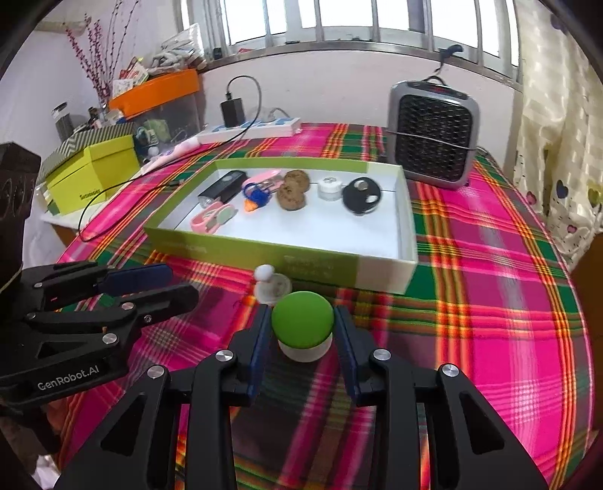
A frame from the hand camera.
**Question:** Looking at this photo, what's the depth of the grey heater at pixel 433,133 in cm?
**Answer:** 20.8 cm.

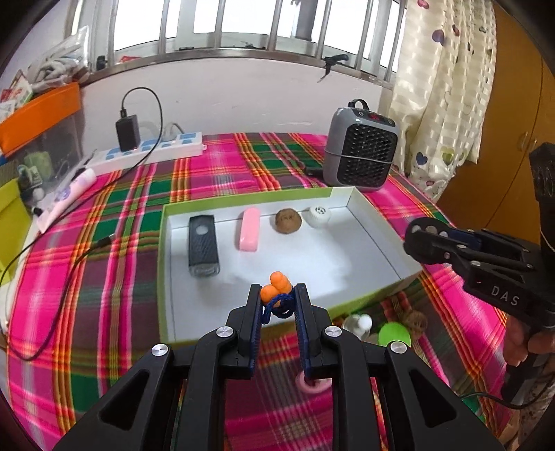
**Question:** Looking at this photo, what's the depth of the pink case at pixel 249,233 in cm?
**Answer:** 20.3 cm.

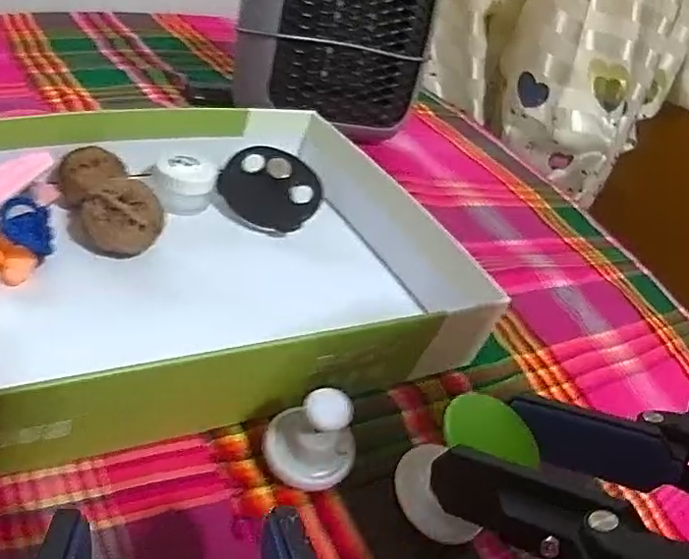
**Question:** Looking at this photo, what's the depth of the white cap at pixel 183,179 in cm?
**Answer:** 24.1 cm.

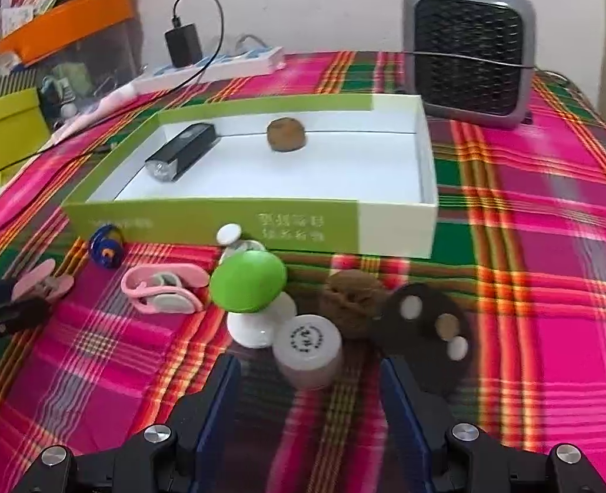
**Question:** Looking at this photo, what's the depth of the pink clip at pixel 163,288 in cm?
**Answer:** 16.6 cm.

